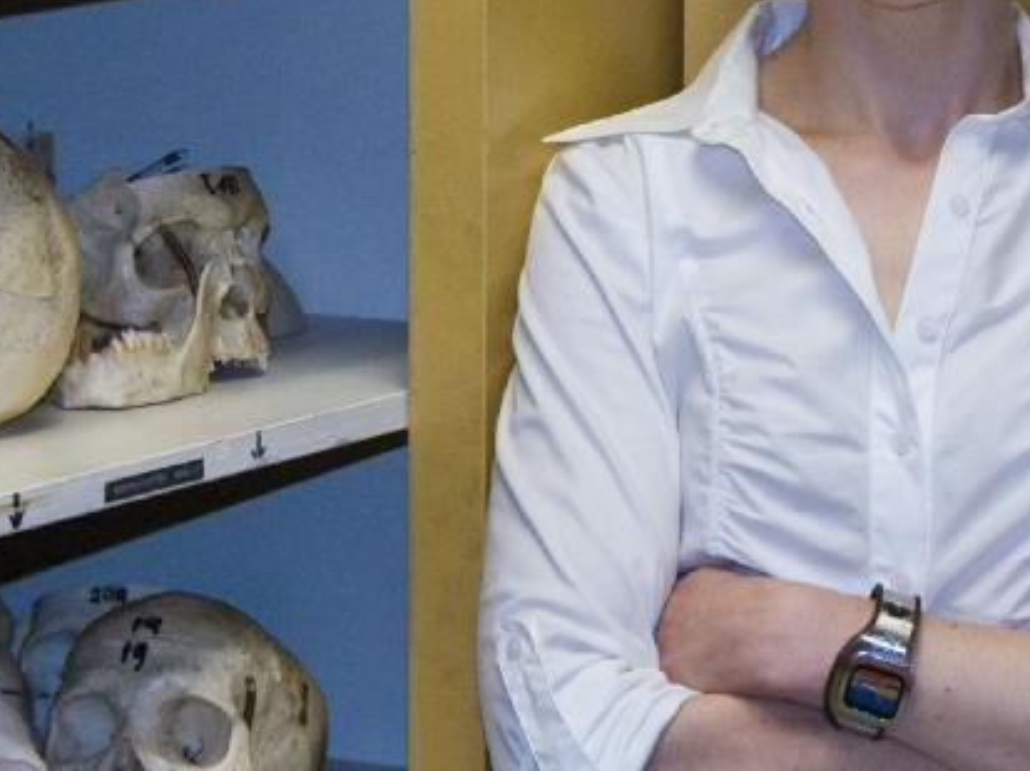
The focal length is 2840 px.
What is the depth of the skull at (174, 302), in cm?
218.8
